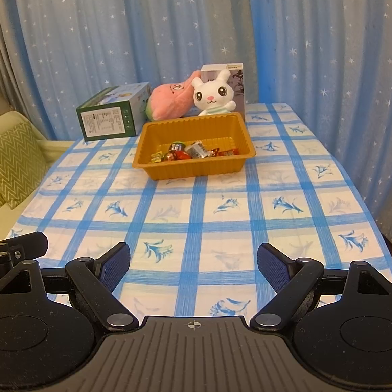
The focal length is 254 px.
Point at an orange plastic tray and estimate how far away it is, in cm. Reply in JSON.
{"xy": [194, 169], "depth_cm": 57.3}
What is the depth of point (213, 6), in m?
0.741
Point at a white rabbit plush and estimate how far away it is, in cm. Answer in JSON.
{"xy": [213, 94], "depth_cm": 70.4}
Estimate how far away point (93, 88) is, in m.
1.191
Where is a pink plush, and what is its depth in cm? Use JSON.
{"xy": [169, 101], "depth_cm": 79.7}
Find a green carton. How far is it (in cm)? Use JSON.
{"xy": [111, 111], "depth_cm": 76.8}
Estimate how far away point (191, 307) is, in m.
0.336
